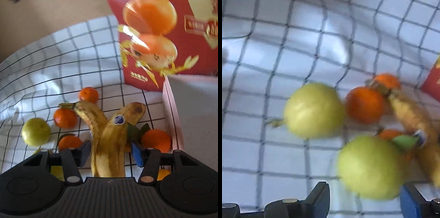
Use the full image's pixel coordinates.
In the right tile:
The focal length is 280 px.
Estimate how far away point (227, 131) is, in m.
0.27
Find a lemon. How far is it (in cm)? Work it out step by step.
Location: (370, 168)
Opposite edges: (335, 163), (404, 172)
Size in pixels = √((404 − 335)² + (172 − 163)²) = 70 px
Physical size ≈ 6.2 cm
Depth = focal length × physical size / size in pixels = 280 × 6.2 / 70 = 24.8 cm
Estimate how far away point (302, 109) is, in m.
0.27
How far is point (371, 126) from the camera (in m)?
0.35
